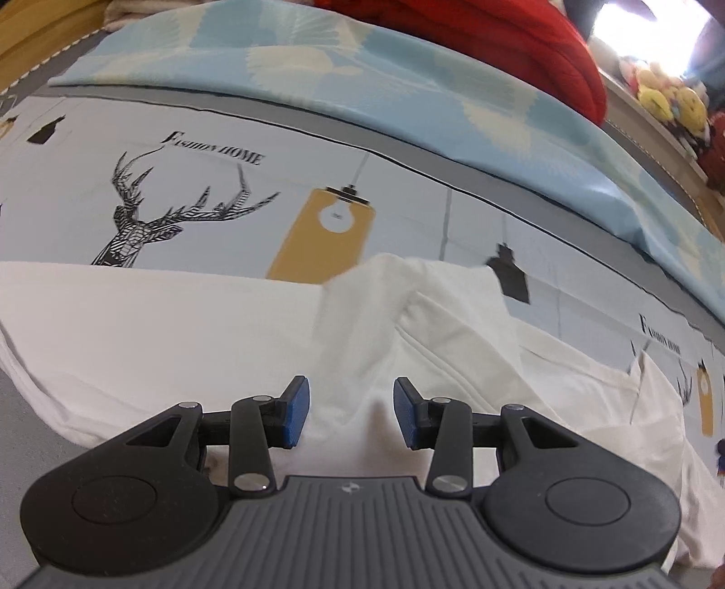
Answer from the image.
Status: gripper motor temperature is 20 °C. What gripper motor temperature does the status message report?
The reported gripper motor temperature is 20 °C.

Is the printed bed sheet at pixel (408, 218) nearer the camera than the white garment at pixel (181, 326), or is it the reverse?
white garment

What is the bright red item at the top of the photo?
It appears to be a thick, soft piece of red fabric, such as a folded blanket.

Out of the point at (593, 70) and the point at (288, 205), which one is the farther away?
point at (593, 70)

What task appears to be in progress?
Handling or folding white fabric.

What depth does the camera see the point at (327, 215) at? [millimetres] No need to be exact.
289

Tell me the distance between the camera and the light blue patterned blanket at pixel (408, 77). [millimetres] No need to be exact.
426

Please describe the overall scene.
A black two-fingered gripper is positioned over a piece of white fabric lying on a grey printed surface that resembles a bed. Soft fabrics lie beyond it, and a bright light and some small colourful items are visible in the upper right corner.

